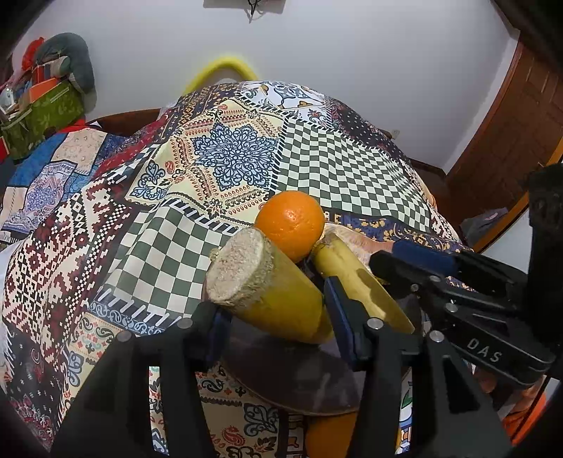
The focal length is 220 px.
Prompt: Find the depth of the dark brown round plate located at (291, 384).
(A) 112 mm (B) 61 mm
Response: (A) 112 mm

Prompt: Compute the depth of the spot at pixel (454, 155) in camera coordinates.
(A) 526 mm (B) 906 mm (C) 1560 mm
Response: (C) 1560 mm

Prompt: Which is nearer to us in this shot, the spot at pixel (200, 204) or the spot at pixel (440, 207)?
(A) the spot at pixel (200, 204) (B) the spot at pixel (440, 207)
Response: (A) the spot at pixel (200, 204)

Prompt: How far off is the spot at pixel (203, 223) from whoever took this picture?
(A) 140 mm (B) 204 mm (C) 297 mm
Response: (B) 204 mm

Prompt: What depth does the camera see the spot at pixel (118, 160) at?
(A) 590 mm (B) 1187 mm (C) 293 mm
Response: (C) 293 mm

